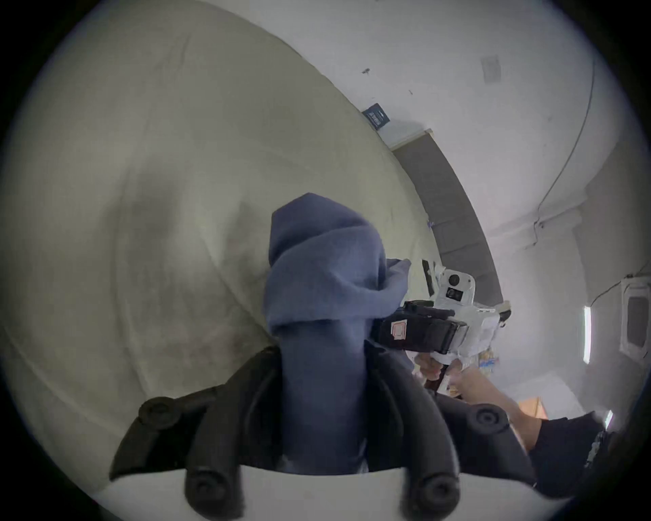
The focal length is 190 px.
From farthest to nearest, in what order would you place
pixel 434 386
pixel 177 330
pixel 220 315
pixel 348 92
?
pixel 348 92
pixel 434 386
pixel 220 315
pixel 177 330

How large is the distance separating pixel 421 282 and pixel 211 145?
583 millimetres

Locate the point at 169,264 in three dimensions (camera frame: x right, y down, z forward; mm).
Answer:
(-83, 2, 80)

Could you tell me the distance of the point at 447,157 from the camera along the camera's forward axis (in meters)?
1.293

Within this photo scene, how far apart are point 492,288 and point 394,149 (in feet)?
3.495

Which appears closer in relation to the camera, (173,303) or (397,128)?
(173,303)

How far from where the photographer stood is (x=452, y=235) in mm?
851

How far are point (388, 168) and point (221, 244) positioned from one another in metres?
0.697

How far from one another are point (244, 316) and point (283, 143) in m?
0.183

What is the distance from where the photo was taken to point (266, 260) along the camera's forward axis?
132 mm

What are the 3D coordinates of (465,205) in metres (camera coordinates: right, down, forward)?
(0.741, -0.296, 0.825)

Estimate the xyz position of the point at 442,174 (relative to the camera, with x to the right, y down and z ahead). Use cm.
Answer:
(67.9, -50.3, 91.1)

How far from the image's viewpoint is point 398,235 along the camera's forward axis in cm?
44.5

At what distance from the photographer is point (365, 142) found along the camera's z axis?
0.507 metres

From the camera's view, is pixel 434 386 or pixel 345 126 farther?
pixel 345 126

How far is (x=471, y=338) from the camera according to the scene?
0.183 metres

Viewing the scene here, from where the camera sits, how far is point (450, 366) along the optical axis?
211 millimetres

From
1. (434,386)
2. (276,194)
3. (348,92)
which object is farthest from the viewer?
(348,92)

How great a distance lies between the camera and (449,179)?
0.887 m

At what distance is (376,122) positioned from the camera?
0.986 meters

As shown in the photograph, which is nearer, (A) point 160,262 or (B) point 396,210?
(A) point 160,262

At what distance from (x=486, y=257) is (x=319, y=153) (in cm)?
94.0

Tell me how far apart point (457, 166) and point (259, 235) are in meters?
1.996
